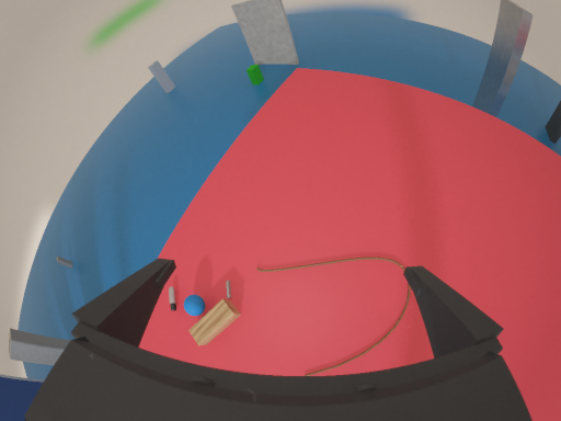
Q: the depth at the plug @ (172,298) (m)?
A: 0.374
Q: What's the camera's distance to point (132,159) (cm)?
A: 211.4
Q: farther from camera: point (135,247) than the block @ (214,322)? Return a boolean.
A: True
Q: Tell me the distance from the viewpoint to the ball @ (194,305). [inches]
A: 13.2
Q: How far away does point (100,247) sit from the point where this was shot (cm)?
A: 165.2
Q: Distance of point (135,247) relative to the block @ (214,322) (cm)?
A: 159.7
